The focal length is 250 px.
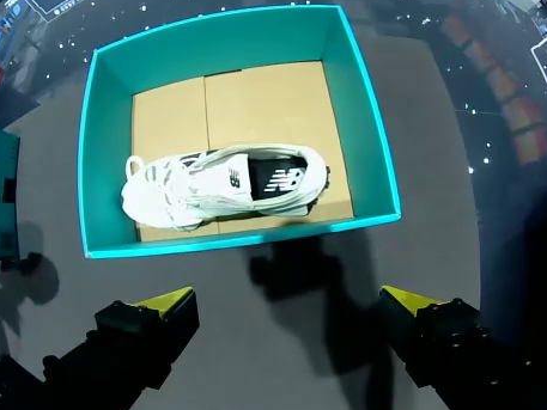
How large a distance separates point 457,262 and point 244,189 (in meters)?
0.419

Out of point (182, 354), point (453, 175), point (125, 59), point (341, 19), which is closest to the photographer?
point (341, 19)

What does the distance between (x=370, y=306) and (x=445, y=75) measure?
20.21 inches

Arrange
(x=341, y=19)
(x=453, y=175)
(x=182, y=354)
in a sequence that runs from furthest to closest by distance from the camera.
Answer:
(x=453, y=175), (x=182, y=354), (x=341, y=19)

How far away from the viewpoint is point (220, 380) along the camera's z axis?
362 millimetres

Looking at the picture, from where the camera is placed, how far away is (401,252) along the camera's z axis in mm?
385

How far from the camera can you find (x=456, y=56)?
424mm

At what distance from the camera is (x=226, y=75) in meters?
0.395

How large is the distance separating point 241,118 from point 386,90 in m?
0.273

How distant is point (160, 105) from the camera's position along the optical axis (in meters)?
0.390

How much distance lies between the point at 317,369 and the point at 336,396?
81mm

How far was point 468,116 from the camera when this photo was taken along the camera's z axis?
41.1 centimetres

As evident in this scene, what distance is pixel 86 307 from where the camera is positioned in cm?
36.7

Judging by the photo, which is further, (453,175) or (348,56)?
(453,175)

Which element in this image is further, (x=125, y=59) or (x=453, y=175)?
(x=453, y=175)

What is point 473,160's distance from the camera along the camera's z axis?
40.3cm

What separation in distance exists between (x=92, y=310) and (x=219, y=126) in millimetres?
423

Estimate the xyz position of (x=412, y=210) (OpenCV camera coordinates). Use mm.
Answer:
(238, 11, 391)

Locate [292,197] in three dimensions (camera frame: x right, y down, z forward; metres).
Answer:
(0.021, -0.008, 0.283)

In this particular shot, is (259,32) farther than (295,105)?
No

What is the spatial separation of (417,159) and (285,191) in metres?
0.256

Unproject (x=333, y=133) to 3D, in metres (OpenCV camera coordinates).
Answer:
(0.096, -0.116, 0.392)

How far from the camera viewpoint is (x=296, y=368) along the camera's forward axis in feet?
1.201
